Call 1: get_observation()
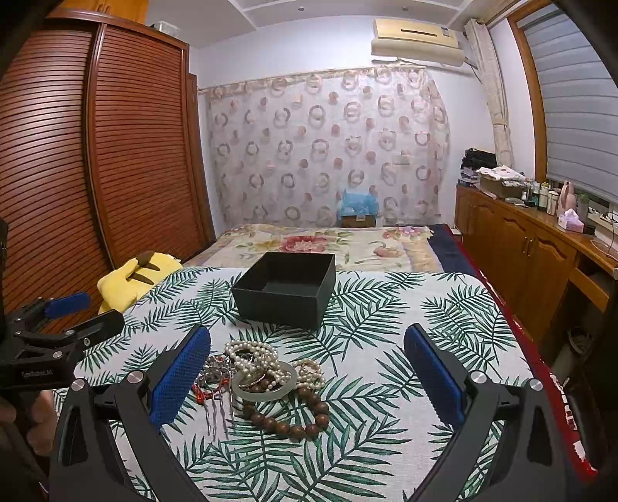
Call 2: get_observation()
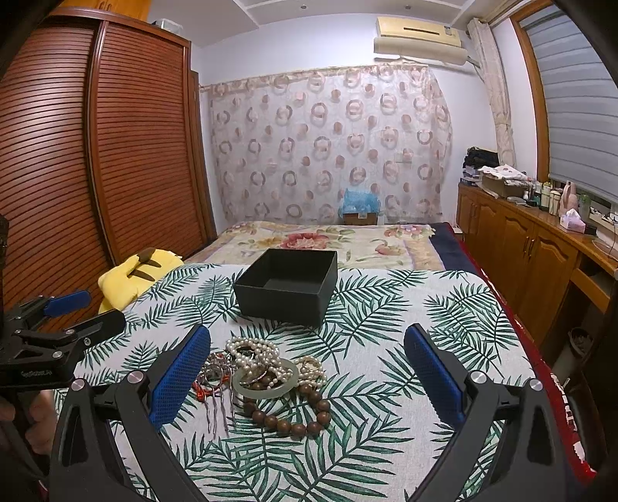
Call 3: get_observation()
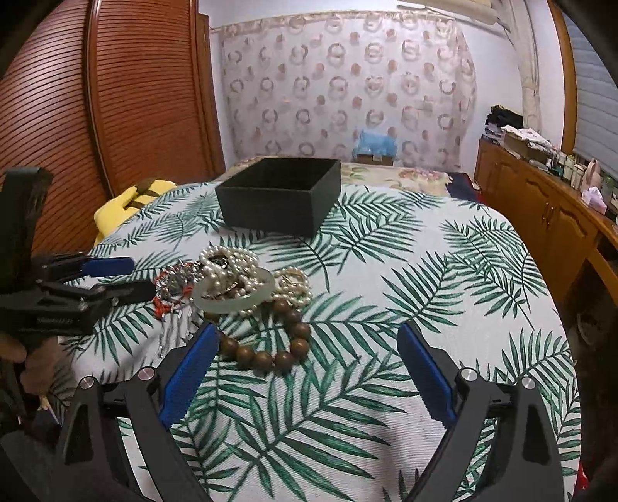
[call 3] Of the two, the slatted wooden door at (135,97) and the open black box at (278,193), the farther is the slatted wooden door.
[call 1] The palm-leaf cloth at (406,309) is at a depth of 33 centimeters.
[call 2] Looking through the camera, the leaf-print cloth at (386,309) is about 33 centimeters away.
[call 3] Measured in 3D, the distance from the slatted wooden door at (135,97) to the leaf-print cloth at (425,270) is 121 centimeters.
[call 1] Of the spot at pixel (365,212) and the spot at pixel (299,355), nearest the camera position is the spot at pixel (299,355).
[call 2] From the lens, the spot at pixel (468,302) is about 32 centimeters away.
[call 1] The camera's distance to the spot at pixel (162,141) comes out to 98 centimeters.
